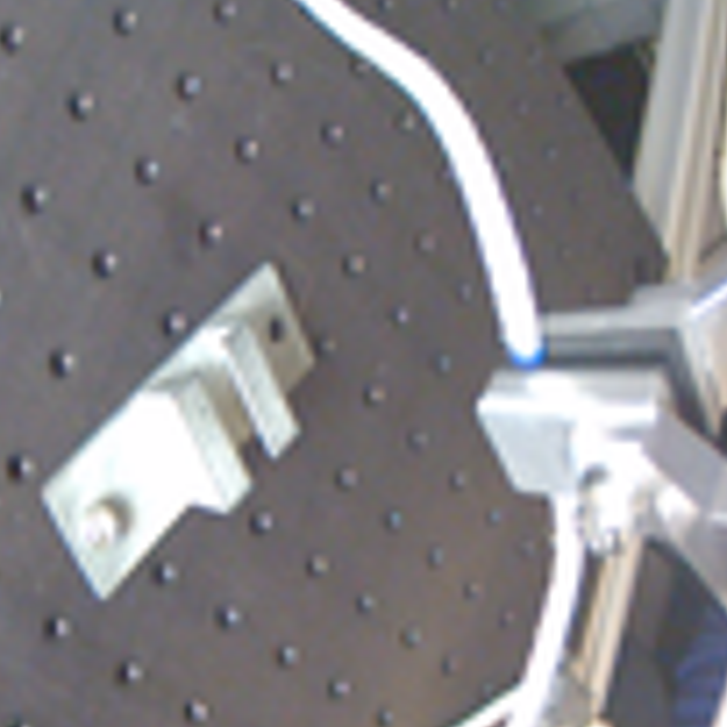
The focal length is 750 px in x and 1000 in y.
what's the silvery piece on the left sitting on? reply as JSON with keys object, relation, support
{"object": "silvery bracket", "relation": "on", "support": "dark board with a grid of holes"}
the depth at the metal bracket fixture at (174, 445)? (Unit: centimeters)
20.1 cm
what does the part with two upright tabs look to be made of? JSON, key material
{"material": "metal"}
For this image, determine the depth of point (146, 103). (Unit: centimeters)
21.4 cm
Depth comparison between point (274, 67) and point (253, 359): which is farther?
point (274, 67)
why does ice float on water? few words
It's less dense than liquid water.
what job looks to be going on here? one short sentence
A white cable is being held by a gripper near a slotted holder, probably to route it.
